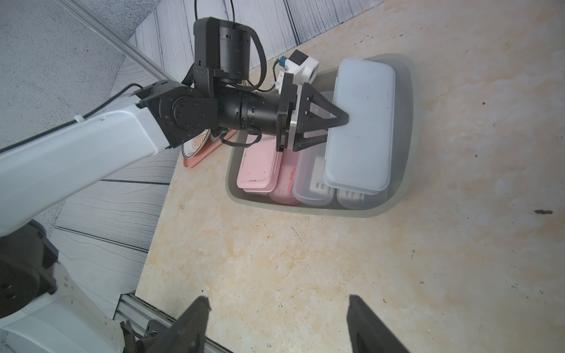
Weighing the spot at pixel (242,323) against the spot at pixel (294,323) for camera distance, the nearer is the spot at pixel (294,323).
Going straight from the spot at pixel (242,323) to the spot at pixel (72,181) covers 332 mm.
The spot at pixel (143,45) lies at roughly 699 mm from the camera.
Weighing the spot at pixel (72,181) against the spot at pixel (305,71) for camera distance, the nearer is the spot at pixel (72,181).
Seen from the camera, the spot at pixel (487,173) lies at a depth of 252 mm.
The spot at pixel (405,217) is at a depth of 285 mm.
